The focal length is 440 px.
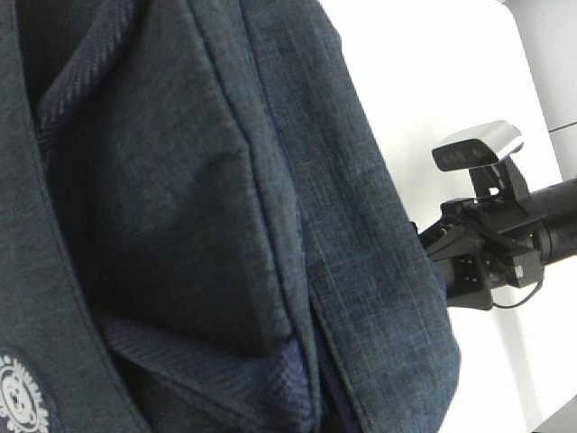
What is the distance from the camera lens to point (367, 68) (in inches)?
20.86

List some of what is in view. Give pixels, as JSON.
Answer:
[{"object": "lunch bag", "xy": [226, 226]}, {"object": "white tabletop", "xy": [424, 81]}]

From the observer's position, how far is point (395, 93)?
0.55 m

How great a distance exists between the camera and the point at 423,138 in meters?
0.56

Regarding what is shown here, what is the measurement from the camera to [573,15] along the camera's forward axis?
72.2 cm

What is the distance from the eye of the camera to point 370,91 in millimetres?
523
